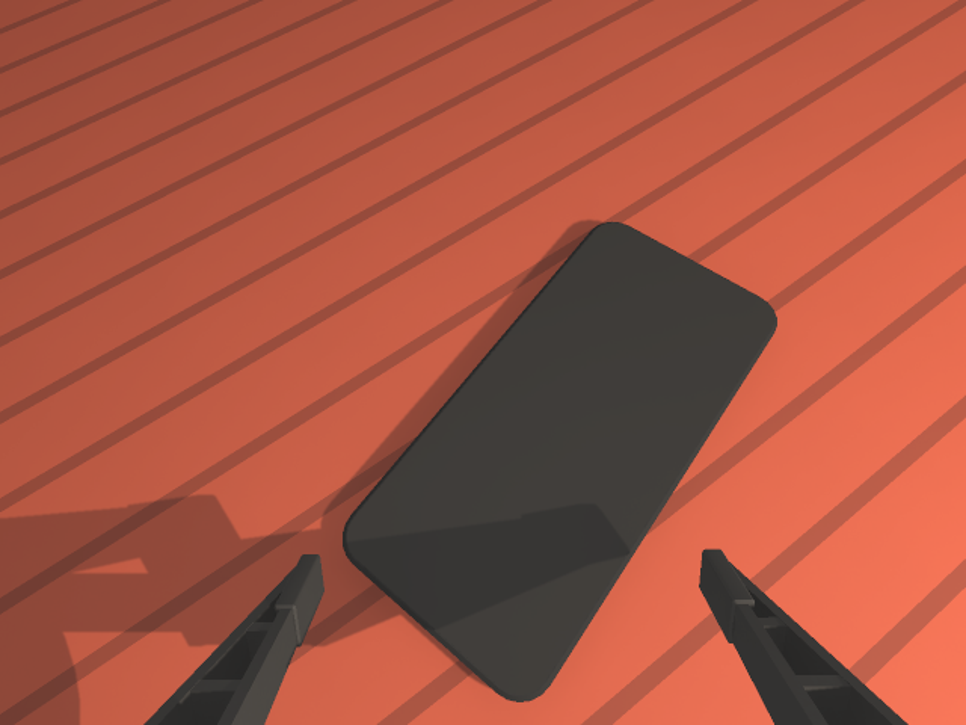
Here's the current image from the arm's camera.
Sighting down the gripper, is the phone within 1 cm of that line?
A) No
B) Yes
A
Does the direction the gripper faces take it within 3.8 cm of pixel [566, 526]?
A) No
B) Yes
B
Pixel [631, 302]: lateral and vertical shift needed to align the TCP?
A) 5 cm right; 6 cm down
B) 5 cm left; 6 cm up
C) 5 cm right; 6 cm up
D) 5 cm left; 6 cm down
C
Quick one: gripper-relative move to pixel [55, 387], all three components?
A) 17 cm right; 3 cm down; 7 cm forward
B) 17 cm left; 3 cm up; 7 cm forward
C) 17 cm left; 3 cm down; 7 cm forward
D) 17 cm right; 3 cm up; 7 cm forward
B
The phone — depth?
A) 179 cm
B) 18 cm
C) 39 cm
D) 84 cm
B
